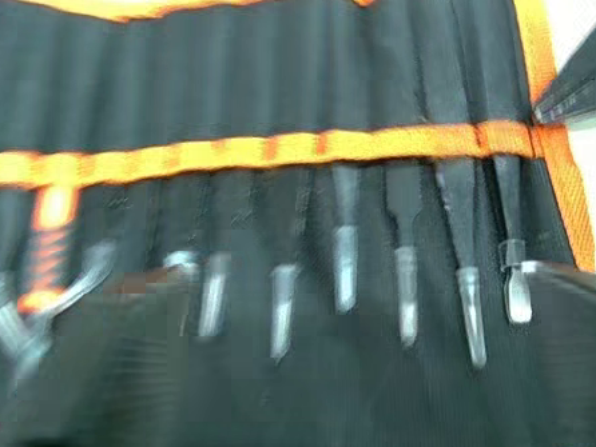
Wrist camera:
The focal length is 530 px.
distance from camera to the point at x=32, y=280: 0.172 meters
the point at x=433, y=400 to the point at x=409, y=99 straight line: 0.096 meters
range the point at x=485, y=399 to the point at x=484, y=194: 0.061 meters
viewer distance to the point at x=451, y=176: 0.163 meters
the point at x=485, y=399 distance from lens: 0.145 meters
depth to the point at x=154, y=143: 0.183 meters
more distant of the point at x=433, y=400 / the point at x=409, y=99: the point at x=409, y=99
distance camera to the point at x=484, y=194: 0.162 meters
